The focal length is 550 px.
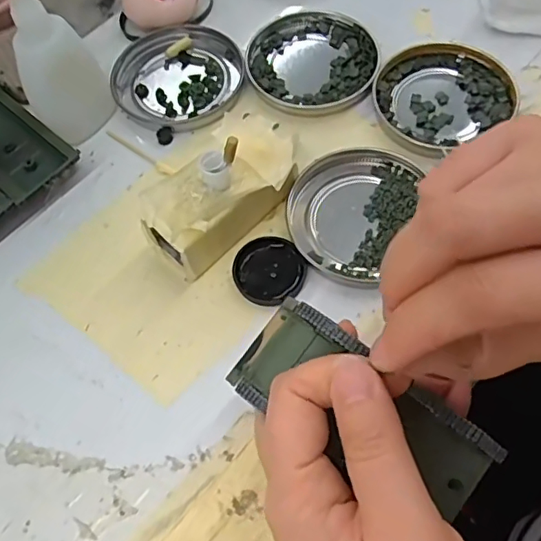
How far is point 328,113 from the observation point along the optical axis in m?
0.32

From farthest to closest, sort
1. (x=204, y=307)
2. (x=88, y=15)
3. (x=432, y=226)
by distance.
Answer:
(x=88, y=15) > (x=204, y=307) > (x=432, y=226)

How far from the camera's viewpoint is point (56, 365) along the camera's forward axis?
267 mm

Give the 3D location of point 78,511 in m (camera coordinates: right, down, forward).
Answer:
(-0.082, 0.103, 0.236)

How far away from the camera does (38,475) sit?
24.4 centimetres

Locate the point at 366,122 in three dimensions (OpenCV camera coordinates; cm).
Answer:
(5.6, -8.6, 32.1)

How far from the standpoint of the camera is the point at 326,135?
323 millimetres

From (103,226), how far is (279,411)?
0.16 m

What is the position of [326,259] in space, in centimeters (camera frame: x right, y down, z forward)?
(2.9, -0.5, 28.2)

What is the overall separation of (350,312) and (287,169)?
75mm

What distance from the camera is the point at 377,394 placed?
0.579 feet

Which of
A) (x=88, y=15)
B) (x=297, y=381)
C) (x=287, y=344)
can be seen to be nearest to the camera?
(x=297, y=381)

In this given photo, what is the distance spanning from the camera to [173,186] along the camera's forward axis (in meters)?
0.27

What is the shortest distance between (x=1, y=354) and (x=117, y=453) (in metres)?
0.08

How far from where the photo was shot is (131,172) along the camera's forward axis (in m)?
0.32

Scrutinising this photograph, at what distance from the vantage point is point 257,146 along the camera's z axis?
0.900 feet

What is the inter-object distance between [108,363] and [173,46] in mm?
206

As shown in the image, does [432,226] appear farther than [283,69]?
No

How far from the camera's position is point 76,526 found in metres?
0.23

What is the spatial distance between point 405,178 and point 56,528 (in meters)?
0.24

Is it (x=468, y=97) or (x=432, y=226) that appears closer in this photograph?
(x=432, y=226)

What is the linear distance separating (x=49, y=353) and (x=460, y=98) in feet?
0.87

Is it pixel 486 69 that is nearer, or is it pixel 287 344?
pixel 287 344
